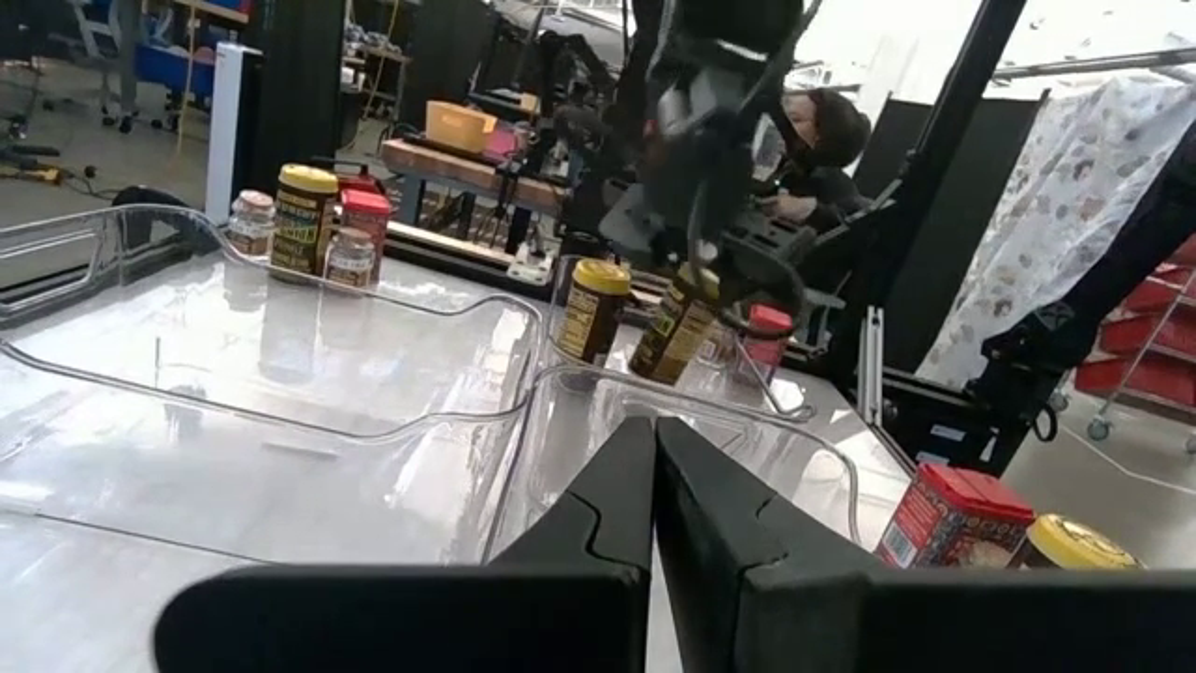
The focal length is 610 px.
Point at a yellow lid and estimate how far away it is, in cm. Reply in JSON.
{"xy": [604, 277], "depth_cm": 49.4}
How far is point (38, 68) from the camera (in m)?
4.04
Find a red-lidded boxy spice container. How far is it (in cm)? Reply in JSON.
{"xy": [961, 520], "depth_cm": 37.4}
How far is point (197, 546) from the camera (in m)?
0.28
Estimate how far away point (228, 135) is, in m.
2.67
